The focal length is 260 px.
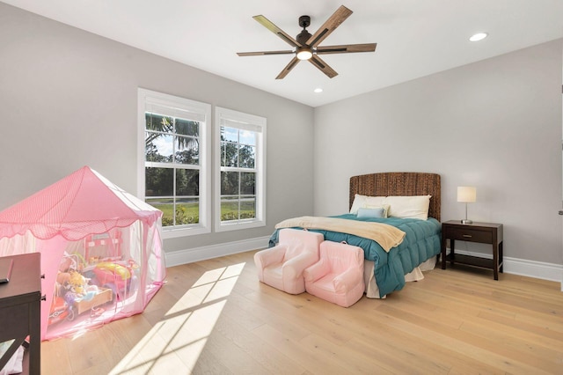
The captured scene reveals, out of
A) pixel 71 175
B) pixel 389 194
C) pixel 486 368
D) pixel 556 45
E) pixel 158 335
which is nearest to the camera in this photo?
pixel 486 368

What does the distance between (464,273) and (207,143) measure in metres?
3.93

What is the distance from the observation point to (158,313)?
2320 mm

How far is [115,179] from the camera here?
10.5 feet

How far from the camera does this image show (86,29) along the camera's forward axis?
9.71 ft

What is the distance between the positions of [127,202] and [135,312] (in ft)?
3.17

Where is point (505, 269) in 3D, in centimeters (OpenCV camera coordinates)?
(289, 106, 340)

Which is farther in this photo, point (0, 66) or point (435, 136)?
point (435, 136)

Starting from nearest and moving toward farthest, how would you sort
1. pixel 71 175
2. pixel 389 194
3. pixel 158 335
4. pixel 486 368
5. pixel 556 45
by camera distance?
pixel 486 368
pixel 158 335
pixel 71 175
pixel 556 45
pixel 389 194

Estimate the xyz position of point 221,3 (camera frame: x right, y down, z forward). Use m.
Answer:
(-0.57, -1.75, 2.49)

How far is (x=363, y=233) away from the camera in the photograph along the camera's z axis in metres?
2.68

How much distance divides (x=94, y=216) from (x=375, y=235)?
98.0 inches

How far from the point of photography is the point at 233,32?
9.68 ft

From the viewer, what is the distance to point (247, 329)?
2.06 m

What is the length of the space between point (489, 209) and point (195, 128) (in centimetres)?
429

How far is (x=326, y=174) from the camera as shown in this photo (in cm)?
552

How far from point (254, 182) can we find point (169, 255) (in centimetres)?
187

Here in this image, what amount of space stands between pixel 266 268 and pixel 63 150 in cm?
256

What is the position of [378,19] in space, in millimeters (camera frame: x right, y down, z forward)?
(1003, -1729, 2715)

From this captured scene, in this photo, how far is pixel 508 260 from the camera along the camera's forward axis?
339 centimetres

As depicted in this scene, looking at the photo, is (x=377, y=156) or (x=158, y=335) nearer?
(x=158, y=335)

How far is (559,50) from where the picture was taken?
3066mm

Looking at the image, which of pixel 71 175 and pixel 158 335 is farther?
pixel 71 175
